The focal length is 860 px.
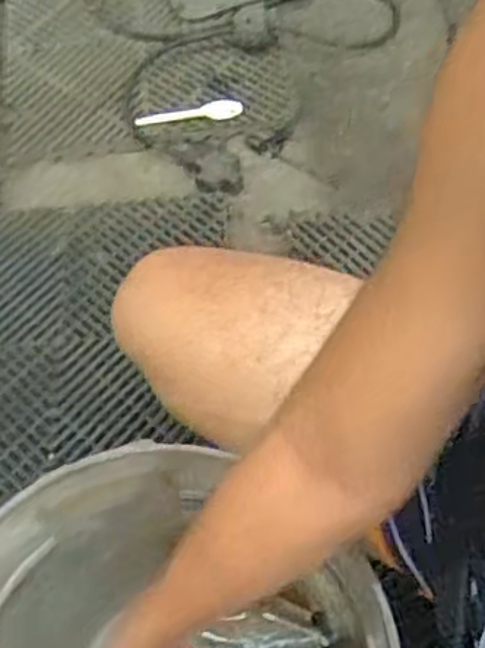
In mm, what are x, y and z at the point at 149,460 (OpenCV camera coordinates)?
(-65, 95, 596)

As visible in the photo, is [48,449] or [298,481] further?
[48,449]

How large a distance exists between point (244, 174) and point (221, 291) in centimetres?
44.6

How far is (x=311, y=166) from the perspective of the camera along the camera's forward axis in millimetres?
1075

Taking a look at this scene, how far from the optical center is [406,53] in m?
1.100

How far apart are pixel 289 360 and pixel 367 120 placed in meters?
0.558

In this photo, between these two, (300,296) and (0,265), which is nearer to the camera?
(300,296)

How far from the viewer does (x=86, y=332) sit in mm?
988

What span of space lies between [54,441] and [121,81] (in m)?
0.498

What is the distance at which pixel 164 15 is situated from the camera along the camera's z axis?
3.892ft

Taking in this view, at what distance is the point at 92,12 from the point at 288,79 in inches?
12.05

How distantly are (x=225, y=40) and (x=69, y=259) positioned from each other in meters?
0.371

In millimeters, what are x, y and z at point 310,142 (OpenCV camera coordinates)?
(85, -226, 1086)

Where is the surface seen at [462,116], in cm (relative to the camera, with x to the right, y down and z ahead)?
(7.7, -7.2, 30.3)

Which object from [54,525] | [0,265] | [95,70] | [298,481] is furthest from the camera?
[95,70]

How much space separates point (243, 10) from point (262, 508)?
2.834 feet

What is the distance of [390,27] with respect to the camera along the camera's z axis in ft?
3.684

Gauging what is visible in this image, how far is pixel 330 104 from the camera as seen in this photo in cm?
109.5

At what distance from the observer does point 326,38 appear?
1.127 m

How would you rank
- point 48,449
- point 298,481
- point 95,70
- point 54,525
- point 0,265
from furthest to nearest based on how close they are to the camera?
point 95,70, point 0,265, point 48,449, point 54,525, point 298,481

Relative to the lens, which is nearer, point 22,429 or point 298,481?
point 298,481

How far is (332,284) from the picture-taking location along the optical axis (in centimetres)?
63.8

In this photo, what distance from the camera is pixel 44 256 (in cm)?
105.7
